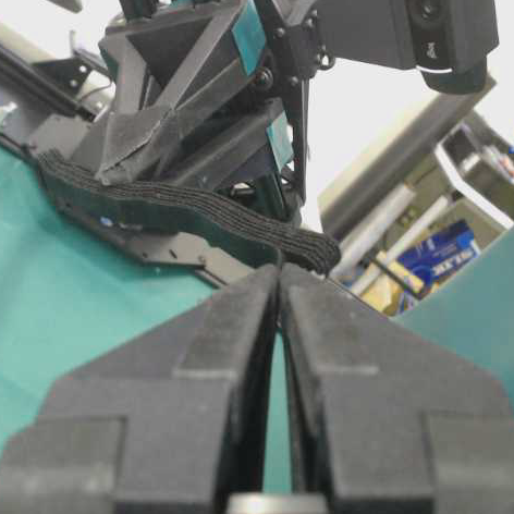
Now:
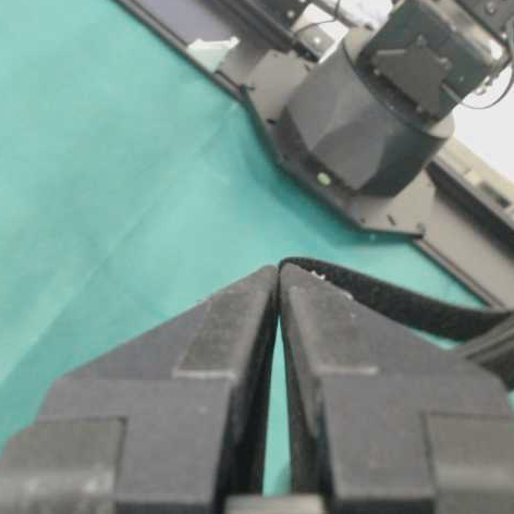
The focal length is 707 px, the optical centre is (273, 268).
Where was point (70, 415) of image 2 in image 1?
on the gripper
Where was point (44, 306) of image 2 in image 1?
out of view
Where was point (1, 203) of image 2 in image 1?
out of view
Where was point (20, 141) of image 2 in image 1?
out of view
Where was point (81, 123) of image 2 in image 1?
out of view
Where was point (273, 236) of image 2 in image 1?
[58, 273]
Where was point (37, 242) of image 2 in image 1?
out of view
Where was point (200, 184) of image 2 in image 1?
out of view
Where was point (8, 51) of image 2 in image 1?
out of view
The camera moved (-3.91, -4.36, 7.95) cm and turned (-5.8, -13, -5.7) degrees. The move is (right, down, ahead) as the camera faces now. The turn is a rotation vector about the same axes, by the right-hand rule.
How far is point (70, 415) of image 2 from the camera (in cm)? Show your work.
Same point in image 1: it moves with the camera, so can't triangulate
Estimated depth ≈ 9.0 cm
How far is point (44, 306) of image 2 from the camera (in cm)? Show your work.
Same point in image 1: out of view, so can't triangulate
Estimated depth ≈ 37.3 cm
